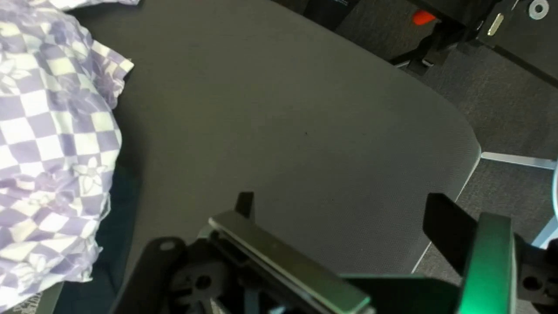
Please report the distance between the lens and the spot at column 401, row 244.
Options: 18.2 centimetres | 32.0 centimetres
=> 32.0 centimetres
The purple checked cloth at column 52, row 144 from the spot at column 345, row 226, distance?
Options: 25.4 centimetres | 14.1 centimetres
=> 25.4 centimetres
Depth of the purple checked cloth at column 52, row 144 from the viewer?
Options: 21.6 centimetres | 10.7 centimetres
=> 21.6 centimetres
Tell me which of the spot at column 202, row 263 and the spot at column 523, row 94 sits nearer to the lens.
Options: the spot at column 523, row 94 | the spot at column 202, row 263
=> the spot at column 202, row 263
Need to know how much deeper the spot at column 100, row 271 is than the spot at column 5, row 262.
Options: 10.5 centimetres | 5.4 centimetres
=> 10.5 centimetres
